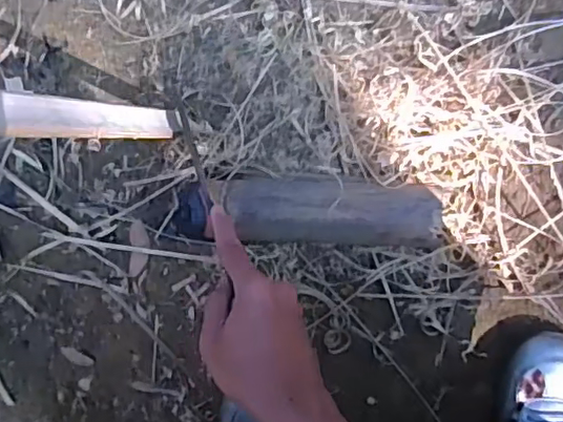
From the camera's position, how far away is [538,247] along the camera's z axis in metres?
0.583

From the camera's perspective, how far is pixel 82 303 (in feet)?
2.062

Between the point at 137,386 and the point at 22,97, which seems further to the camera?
the point at 137,386

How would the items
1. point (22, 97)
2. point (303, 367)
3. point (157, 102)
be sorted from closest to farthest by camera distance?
point (22, 97) → point (303, 367) → point (157, 102)

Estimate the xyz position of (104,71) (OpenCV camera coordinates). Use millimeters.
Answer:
(-177, -139, 614)

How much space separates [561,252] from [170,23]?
1.442ft

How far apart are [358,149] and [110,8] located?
0.928ft

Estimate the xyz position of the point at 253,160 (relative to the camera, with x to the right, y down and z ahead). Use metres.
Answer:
(-0.027, -0.050, 0.596)

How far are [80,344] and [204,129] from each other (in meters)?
0.256

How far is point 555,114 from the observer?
0.572m

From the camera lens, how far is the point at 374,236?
22.42 inches

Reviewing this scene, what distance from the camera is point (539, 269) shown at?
1.907ft

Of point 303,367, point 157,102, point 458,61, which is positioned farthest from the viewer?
point 157,102

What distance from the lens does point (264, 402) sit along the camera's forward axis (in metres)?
0.393

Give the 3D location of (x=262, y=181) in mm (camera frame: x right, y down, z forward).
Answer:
(-18, -28, 573)

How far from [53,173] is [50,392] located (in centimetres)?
22.6

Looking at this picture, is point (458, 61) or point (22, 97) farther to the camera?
point (458, 61)

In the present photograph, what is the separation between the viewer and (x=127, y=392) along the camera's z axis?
2.058ft

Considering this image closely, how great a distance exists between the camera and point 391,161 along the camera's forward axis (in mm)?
590

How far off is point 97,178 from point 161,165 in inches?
2.82

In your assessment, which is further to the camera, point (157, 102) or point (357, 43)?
point (157, 102)

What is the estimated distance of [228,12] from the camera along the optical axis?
0.595 metres

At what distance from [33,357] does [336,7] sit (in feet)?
1.545
